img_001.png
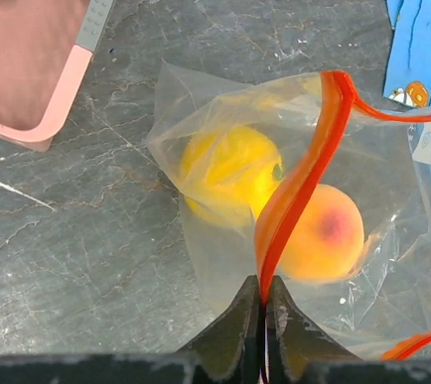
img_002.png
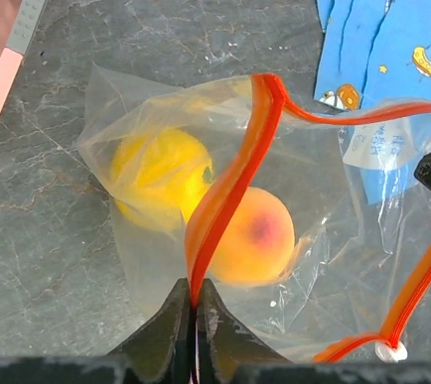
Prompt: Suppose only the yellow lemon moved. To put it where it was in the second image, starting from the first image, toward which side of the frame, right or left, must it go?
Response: Left

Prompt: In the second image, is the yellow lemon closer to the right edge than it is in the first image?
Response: No

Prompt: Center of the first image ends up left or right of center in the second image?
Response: Left

